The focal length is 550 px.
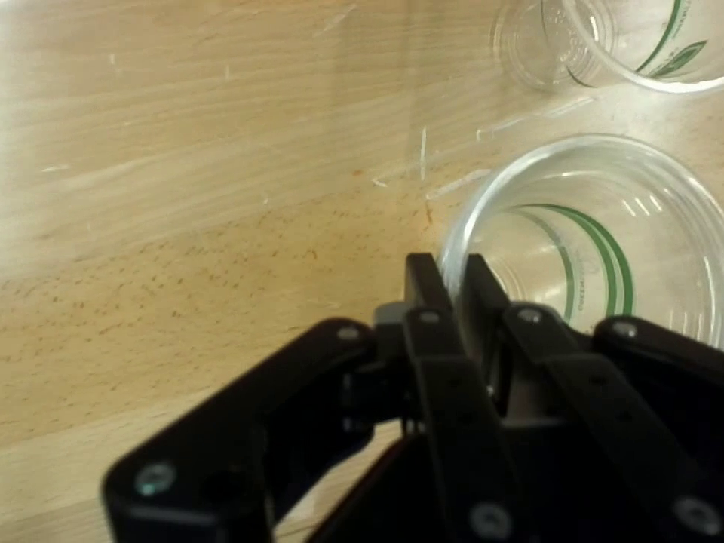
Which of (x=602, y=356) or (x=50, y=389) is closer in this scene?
(x=602, y=356)

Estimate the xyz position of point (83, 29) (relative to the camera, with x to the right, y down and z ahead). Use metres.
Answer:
(-0.137, -0.119, 0.272)

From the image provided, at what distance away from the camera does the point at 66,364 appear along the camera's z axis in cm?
28.3

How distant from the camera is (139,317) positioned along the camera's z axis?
0.928ft

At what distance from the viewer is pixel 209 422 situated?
3.64 inches

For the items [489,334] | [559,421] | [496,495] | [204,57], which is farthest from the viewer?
[204,57]

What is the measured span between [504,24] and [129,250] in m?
0.22

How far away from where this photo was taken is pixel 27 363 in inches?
11.08

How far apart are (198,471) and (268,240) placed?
0.21 m

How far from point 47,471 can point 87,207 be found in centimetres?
13.9

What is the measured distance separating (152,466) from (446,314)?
7.3 centimetres

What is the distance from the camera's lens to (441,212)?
289 millimetres

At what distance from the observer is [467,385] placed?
0.10 metres

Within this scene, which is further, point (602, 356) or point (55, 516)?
point (55, 516)

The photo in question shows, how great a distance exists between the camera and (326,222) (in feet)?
0.94

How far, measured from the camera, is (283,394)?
0.326ft

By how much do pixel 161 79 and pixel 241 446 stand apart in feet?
0.78

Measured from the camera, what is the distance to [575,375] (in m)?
0.10

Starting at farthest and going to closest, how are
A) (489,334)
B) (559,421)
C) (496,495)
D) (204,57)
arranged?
(204,57), (489,334), (559,421), (496,495)

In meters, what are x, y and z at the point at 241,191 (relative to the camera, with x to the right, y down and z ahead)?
(-0.061, -0.041, 0.282)

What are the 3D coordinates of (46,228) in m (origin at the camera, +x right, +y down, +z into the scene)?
(-0.158, -0.022, 0.277)

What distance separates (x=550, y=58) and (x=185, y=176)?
0.20 meters
